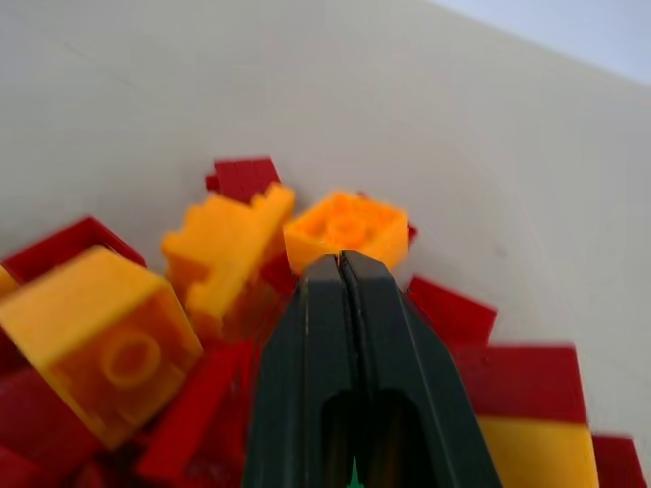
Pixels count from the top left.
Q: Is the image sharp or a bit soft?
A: A bit soft and blurry
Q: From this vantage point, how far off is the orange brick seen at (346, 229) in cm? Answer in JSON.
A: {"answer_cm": 14}
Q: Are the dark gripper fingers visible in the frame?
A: Yes, at bottom centre
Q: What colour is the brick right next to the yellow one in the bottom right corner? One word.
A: Red
